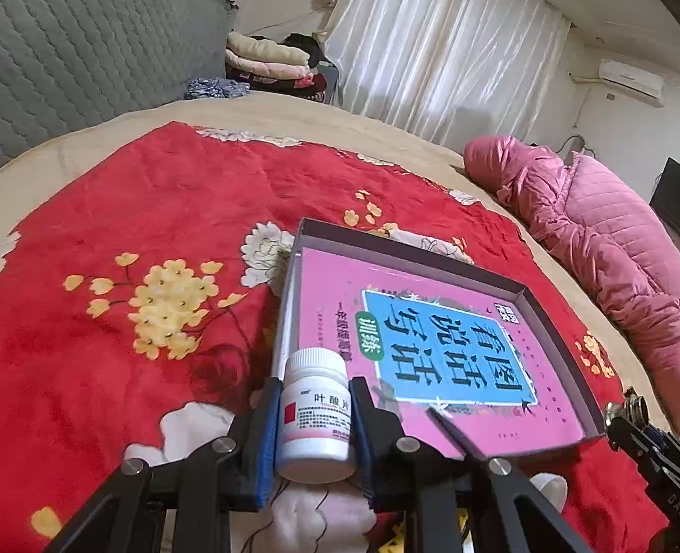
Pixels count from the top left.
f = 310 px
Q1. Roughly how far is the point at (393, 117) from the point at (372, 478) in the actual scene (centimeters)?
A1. My estimate is 293.5 cm.

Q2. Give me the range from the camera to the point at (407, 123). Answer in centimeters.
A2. Somewhere near 255.5 cm.

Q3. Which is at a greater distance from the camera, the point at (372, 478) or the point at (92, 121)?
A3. It's the point at (92, 121).

